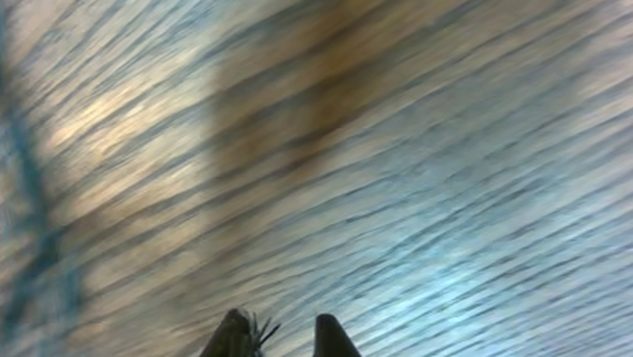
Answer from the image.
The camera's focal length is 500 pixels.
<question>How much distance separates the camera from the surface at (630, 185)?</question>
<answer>around 11.4 cm</answer>
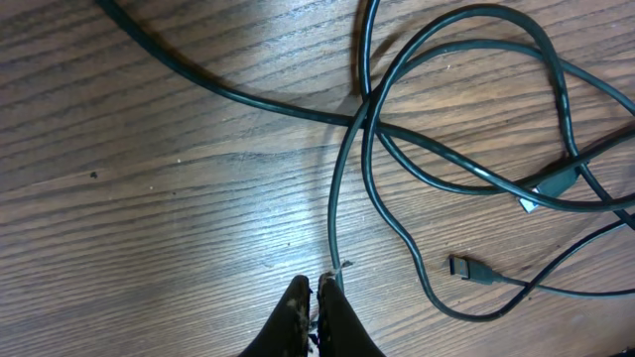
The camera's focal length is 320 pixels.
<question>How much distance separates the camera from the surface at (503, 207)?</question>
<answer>around 21.3 cm</answer>
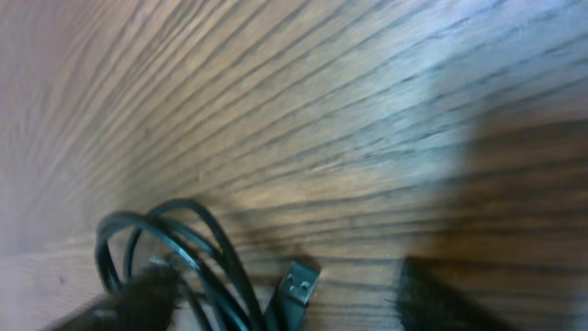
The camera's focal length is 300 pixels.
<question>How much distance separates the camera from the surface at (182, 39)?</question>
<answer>around 14.0 cm</answer>
